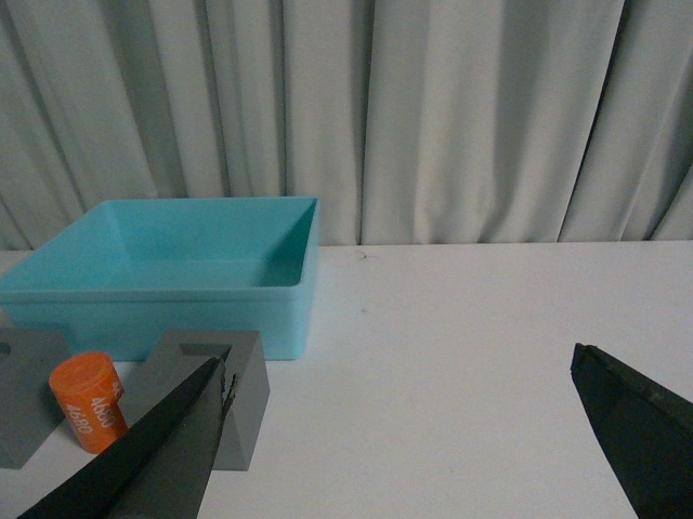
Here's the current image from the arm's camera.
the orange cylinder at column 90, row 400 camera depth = 34.6 cm.
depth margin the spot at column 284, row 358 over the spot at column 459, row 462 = 10.5 cm.
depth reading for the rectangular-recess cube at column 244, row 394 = 35.2 cm.
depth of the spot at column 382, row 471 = 36.2 cm.
